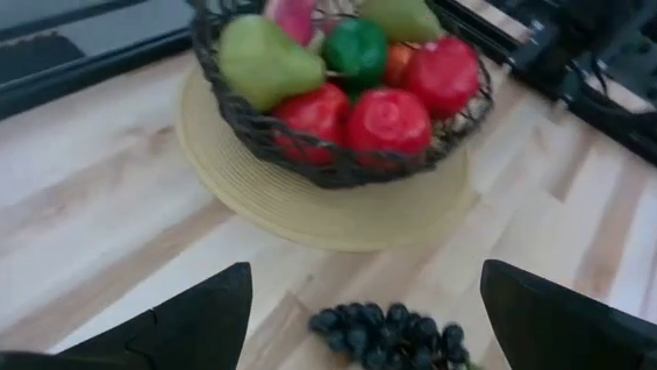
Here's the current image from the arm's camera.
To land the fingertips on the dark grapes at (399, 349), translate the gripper 42 mm to the right, 146 mm down and 146 mm forward.
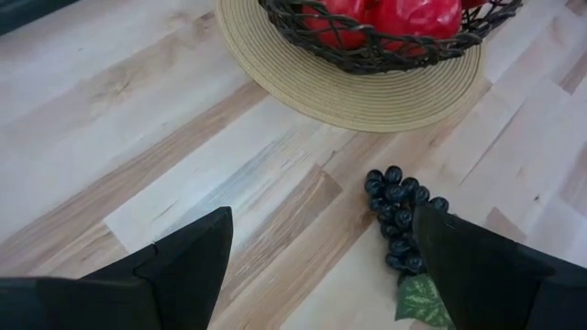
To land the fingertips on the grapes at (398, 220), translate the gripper 83 mm to the right, 83 mm down and 144 mm forward.
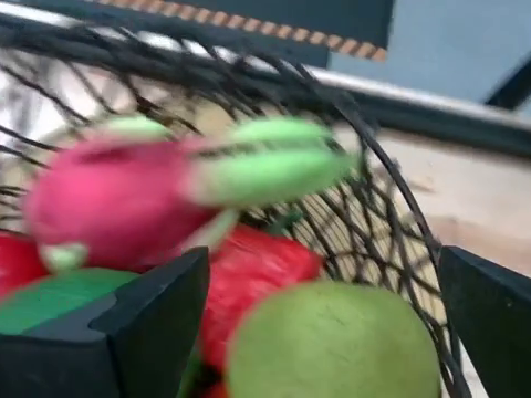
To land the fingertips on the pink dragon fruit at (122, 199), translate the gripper 82 mm to the left, 2 mm up and 48 mm forward.
